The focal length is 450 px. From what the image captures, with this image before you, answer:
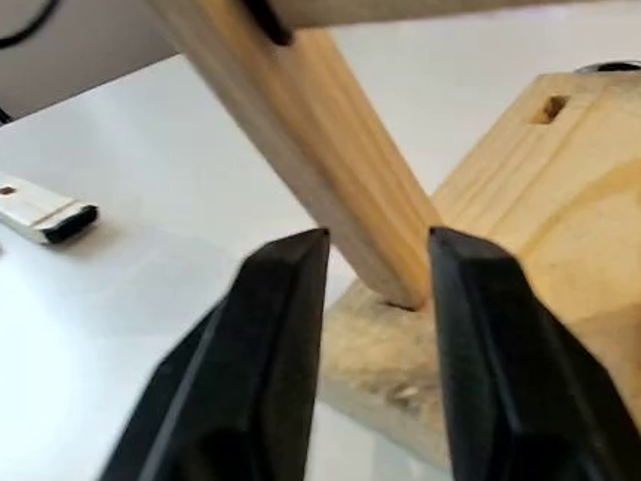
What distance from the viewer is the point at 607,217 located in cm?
14.8

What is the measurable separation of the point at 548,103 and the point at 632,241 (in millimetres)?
103

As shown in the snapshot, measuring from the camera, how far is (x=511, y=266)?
7.0 centimetres

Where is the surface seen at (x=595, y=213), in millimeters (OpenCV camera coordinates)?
(97, -10, 151)

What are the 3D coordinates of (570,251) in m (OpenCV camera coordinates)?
(0.084, 0.004, 0.144)

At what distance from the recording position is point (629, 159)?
166 mm

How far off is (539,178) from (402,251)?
8.2cm

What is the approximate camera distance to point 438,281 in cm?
8.6

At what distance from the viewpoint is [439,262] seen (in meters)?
0.084

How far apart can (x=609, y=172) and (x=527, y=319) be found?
135 millimetres

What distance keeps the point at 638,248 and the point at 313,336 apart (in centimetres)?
11.7

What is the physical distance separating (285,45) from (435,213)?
6.8 centimetres

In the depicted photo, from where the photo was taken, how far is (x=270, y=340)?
64mm

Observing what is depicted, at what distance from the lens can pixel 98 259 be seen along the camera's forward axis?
28.5cm

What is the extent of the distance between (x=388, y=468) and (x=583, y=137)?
15.5cm

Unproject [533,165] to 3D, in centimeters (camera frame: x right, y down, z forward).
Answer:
(8.9, -3.1, 18.1)

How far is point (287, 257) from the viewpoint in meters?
0.077

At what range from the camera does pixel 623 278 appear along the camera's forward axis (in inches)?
5.10
